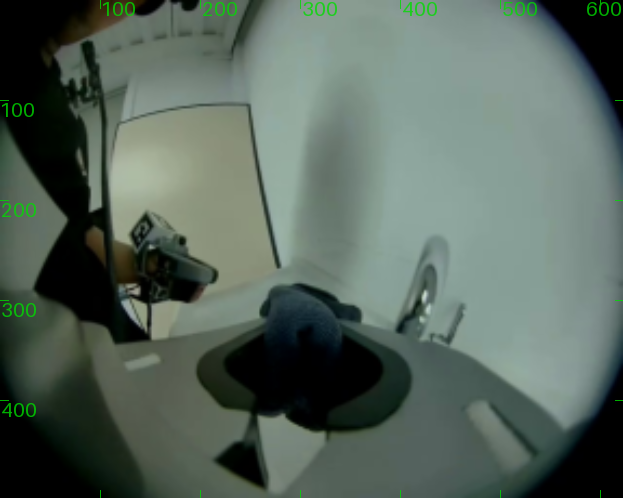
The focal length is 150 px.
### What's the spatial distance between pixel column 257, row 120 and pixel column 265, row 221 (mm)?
It comes to 629 millimeters.

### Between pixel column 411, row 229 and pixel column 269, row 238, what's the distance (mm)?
Around 771 millimeters, point to point.

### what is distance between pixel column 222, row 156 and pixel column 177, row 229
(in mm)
They're about 483 millimeters apart.

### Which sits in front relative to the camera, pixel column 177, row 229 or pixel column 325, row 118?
Pixel column 325, row 118 is nearer the lens.

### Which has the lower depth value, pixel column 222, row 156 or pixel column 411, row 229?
Pixel column 411, row 229, it seems.

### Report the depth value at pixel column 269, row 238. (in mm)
Estimated at 879 millimeters.

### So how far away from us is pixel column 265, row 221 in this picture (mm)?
Roughly 863 millimeters.

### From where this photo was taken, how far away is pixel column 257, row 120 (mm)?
699 millimeters.

